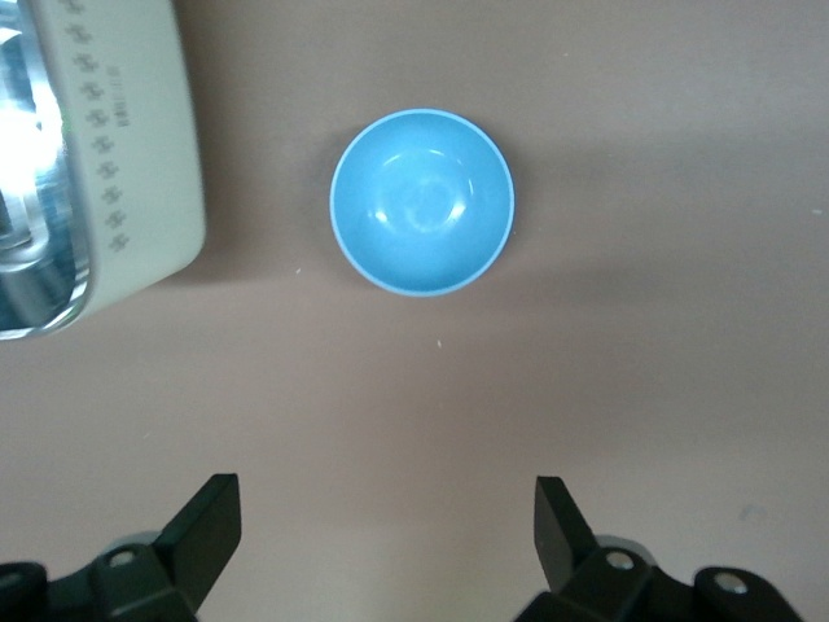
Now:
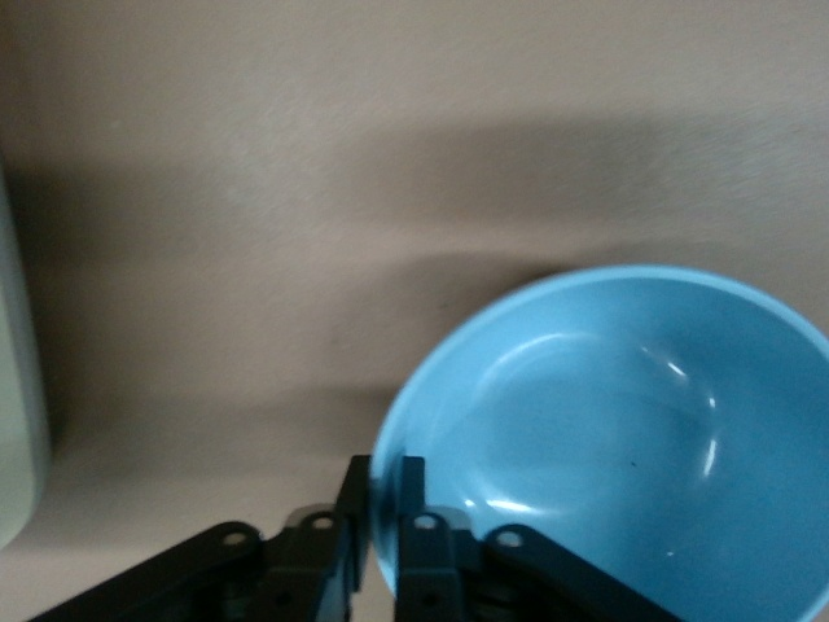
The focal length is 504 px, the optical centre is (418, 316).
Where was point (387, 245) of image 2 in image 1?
[351, 120]
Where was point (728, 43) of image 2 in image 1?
[484, 27]
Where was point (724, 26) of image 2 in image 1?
[482, 20]
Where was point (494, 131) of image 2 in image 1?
[393, 67]
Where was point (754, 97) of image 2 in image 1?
[498, 49]
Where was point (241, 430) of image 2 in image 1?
[289, 213]
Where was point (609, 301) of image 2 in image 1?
[440, 133]
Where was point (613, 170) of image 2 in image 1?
[444, 82]
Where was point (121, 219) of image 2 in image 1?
[235, 113]
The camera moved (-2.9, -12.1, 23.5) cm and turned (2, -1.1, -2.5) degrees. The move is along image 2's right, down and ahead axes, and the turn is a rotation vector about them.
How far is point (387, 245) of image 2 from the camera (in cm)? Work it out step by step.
Match in image 1: (351, 120)
Lens distortion: small
With the camera's turn undone = (351, 120) rotated by (-2, 1.1, 2.5) degrees = (370, 138)
Disparity in y = 138 - 245 = -107 px
Pixels from centre = 138 - 316 = -178 px
Depth = (focal length × move down - pixels from centre × move ahead) / disparity = (504 × (-12.1) - (-178) × 23.5) / (-107) = (-6098.4 - (-4183)) / (-107) = -1915.4 / (-107) = 17.9 cm
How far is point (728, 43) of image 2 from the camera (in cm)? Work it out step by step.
Match in image 1: (484, 27)
Lens distortion: small
With the camera's turn undone = (484, 27) rotated by (-2, 1.1, 2.5) degrees = (504, 52)
Disparity in x = 504 - 728 = -224 px
Pixels from centre = 504 - 418 = 86 px
Depth = (focal length × move right - pixels from centre × move ahead) / disparity = (504 × (-2.9) - 86 × 23.5) / (-224) = (-1461.6 - 2021) / (-224) = -3482.6 / (-224) = 15.5 cm
